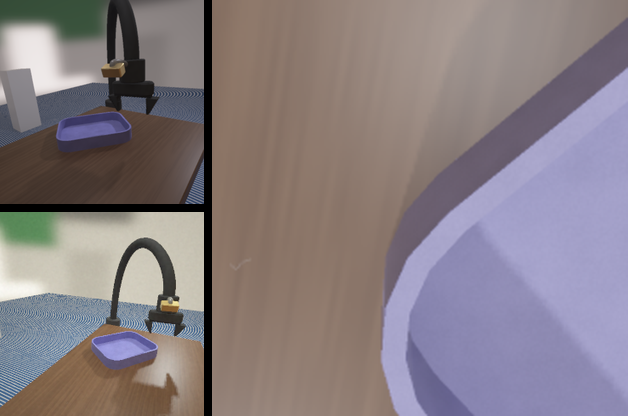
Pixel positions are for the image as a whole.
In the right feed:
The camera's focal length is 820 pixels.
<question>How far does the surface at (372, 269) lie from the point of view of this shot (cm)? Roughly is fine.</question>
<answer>It's 22cm away.</answer>
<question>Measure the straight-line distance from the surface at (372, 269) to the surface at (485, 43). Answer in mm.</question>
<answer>Approximately 65mm.</answer>
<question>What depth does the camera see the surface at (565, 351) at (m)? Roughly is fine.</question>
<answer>The depth is 0.22m.</answer>
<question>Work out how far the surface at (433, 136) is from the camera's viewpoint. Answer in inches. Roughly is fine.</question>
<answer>Somewhere near 8in.</answer>
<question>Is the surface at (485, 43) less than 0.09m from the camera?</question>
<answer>No</answer>
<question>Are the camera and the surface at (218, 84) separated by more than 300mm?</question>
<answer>No</answer>
